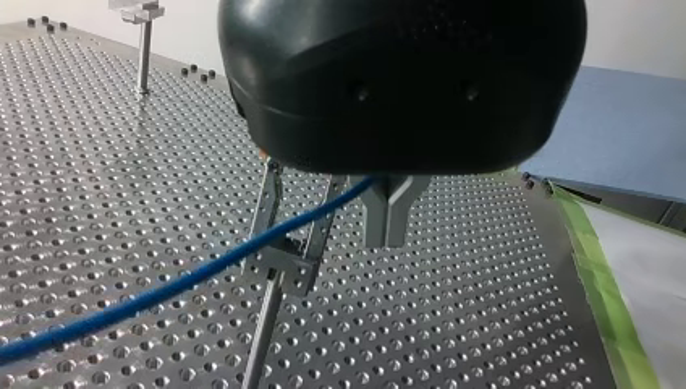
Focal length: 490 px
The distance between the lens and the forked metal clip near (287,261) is 201 mm.
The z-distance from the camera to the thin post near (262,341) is 233 mm.
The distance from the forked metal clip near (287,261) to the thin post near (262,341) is 54 mm.
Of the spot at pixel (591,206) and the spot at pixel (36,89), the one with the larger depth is the spot at pixel (591,206).
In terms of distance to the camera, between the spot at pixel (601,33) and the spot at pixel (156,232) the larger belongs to the spot at pixel (601,33).
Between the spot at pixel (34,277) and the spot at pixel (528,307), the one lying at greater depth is the spot at pixel (528,307).
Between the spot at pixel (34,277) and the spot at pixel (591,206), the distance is 690 mm.
